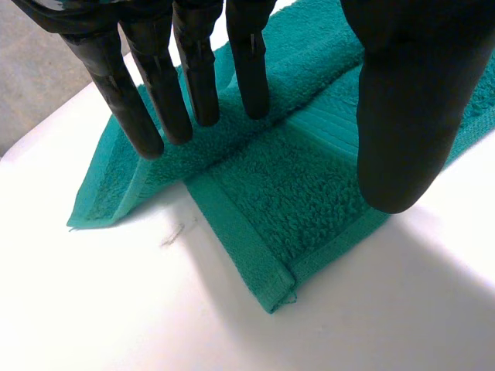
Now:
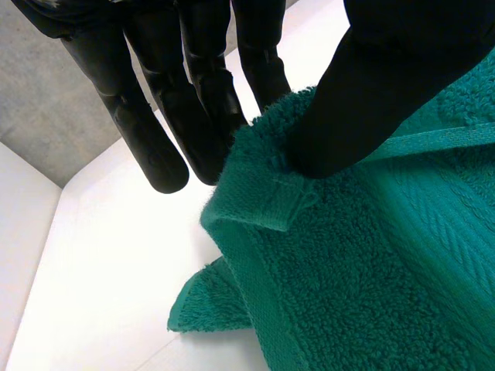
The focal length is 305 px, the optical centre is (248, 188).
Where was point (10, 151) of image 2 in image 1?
out of view
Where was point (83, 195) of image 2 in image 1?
[19, 161]
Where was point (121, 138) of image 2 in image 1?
[64, 103]
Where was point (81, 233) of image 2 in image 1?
[12, 195]
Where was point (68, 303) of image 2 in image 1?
out of view
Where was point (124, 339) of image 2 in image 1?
[33, 283]
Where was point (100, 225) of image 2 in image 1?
[31, 185]
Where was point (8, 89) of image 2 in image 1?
out of view
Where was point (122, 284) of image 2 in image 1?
[41, 234]
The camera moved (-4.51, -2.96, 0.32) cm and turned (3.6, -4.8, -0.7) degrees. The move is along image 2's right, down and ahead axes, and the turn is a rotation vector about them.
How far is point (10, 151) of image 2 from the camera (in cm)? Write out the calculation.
Match in image 1: out of view, so can't triangulate
Depth by eye ≈ 56.3 cm
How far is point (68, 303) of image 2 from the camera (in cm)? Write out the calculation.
Match in image 1: out of view, so can't triangulate
Depth by eye ≈ 29.4 cm
